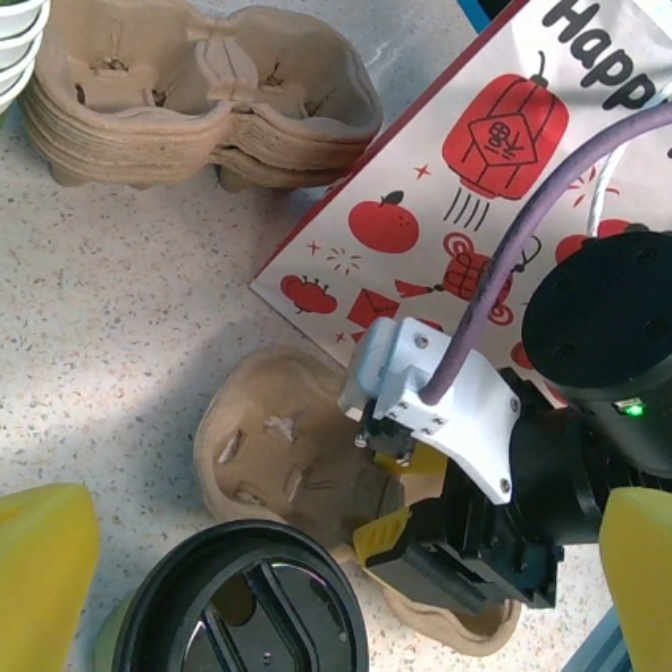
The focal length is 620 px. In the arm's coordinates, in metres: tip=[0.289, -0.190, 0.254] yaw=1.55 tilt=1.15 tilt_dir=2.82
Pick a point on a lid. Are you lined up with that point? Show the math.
Lid: at (244, 609)
Where the gripper would land, going straight down: (40, 630)
Error right in the image ≈ 0.042 m
Error up in the image ≈ 0.002 m
Image right, in the arm's axes = (cos(yaw), sin(yaw)) = (cos(1.55), sin(1.55)) = (0.021, 1.000)
Image up, in the arm's axes = (-sin(yaw), cos(yaw)) = (-1.000, 0.021)
Move = error right · image right + error up · image up = 0.042 · (0.021, 1.000) + 0.002 · (-1.000, 0.021) = (-0.001, 0.042) m
New position = tip + move = (0.289, -0.190) + (-0.001, 0.042) = (0.288, -0.148) m
Length of the move = √((-0.001)² + 0.042²) = 0.042 m
Lined up (within 0.02 m)? 0.042 ≥ 0.02, so no
